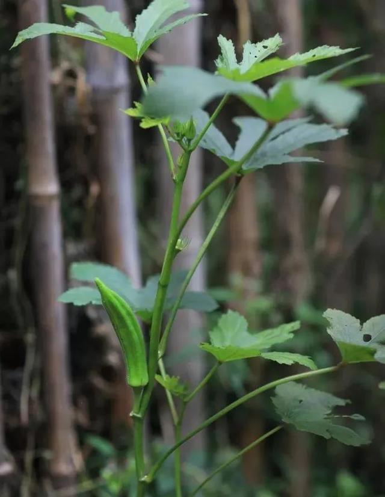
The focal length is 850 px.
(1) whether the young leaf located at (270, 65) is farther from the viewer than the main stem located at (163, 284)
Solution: No
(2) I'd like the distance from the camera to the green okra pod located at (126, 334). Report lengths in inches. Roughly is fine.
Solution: 37 inches
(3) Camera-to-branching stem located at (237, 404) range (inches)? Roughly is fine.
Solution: 36 inches
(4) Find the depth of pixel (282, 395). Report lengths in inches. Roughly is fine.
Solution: 39 inches
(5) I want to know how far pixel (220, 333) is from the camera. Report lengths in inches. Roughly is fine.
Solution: 40 inches
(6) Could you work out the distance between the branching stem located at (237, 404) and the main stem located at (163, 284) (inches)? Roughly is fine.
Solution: 6 inches
